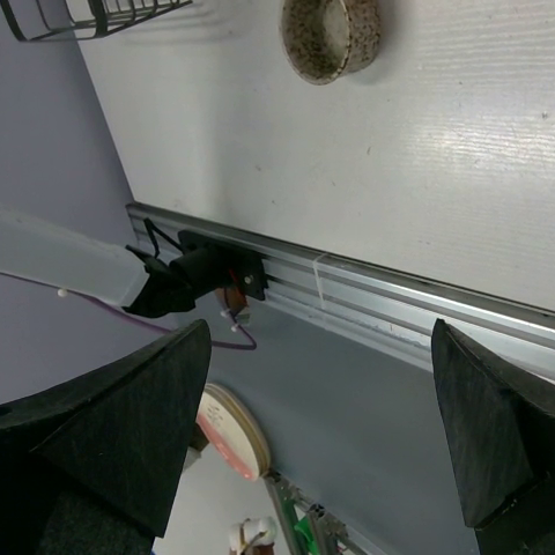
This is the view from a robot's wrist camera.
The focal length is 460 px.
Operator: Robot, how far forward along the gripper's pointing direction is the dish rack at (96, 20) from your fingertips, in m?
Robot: 0.321 meters
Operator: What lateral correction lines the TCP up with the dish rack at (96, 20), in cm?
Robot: left 19.6 centimeters
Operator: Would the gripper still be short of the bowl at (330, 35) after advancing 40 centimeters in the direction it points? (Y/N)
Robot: N
